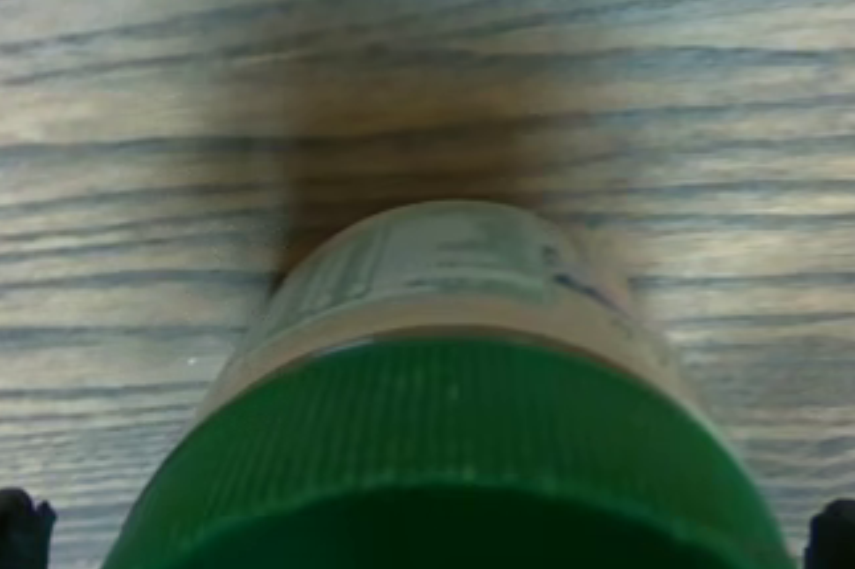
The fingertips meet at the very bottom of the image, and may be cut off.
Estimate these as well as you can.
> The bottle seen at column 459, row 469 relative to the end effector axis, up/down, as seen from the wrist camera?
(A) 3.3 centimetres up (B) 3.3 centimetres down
A
